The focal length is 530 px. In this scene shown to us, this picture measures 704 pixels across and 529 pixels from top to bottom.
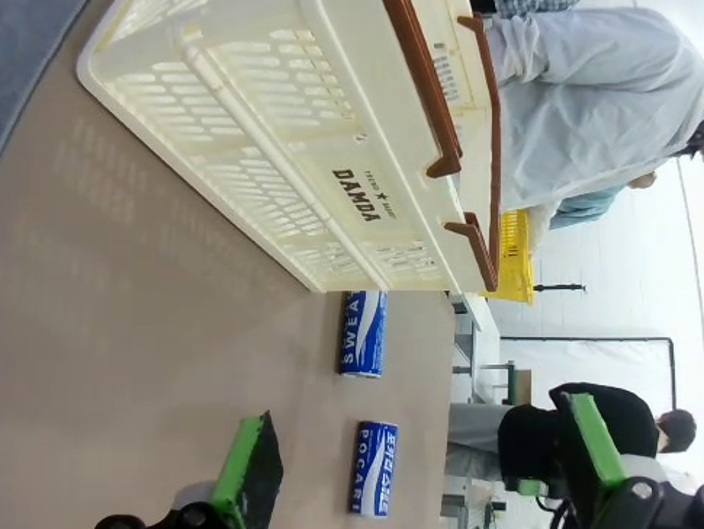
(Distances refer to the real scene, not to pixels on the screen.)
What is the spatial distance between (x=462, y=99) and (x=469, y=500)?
7.876 ft

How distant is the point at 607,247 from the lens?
176.72 inches

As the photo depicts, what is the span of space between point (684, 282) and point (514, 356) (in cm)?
171.2

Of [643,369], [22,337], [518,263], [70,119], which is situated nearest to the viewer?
[22,337]

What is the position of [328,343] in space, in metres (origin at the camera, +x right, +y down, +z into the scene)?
(-0.029, 0.095, 0.631)

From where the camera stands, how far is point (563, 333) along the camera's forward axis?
4388mm

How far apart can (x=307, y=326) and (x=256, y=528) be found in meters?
0.457

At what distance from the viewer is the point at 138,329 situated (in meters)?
0.344

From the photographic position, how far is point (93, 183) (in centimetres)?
30.8

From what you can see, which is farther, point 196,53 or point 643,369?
point 643,369

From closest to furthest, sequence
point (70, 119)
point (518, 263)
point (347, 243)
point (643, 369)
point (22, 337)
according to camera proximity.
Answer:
point (22, 337) → point (70, 119) → point (347, 243) → point (518, 263) → point (643, 369)

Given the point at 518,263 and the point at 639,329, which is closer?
the point at 518,263

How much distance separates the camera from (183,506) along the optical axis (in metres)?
0.110

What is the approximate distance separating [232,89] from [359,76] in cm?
7.5

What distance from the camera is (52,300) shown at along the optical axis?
277 mm

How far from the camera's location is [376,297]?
2.176ft

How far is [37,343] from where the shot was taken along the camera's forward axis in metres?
0.263

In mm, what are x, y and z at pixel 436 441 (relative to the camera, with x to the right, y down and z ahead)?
(186, 396, 1125)

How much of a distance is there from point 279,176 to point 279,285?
0.594 ft

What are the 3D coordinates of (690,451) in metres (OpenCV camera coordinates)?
(2.749, 1.530, 3.490)

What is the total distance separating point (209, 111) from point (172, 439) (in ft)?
0.778

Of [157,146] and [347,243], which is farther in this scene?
[347,243]

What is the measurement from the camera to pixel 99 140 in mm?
310
